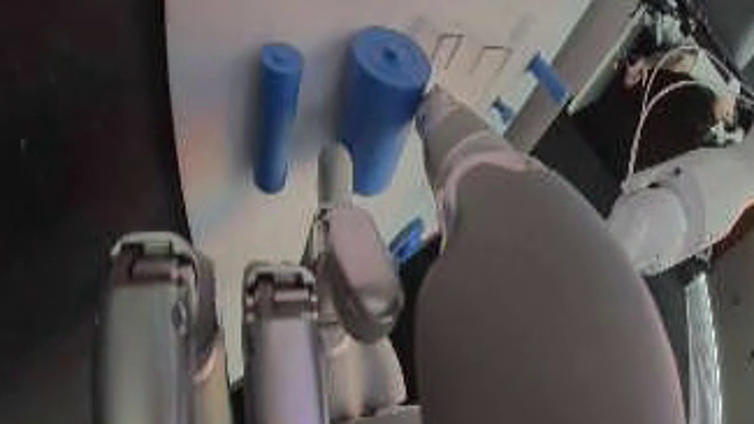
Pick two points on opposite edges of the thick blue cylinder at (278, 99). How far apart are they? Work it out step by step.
Actual span ≈ 4.7 cm
Edge pixels: (273, 191), (282, 46)
Apparent span = √((282 - 273)² + (191 - 46)²) = 145 px
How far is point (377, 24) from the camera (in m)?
0.12
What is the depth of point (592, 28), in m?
0.37
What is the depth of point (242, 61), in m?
0.09
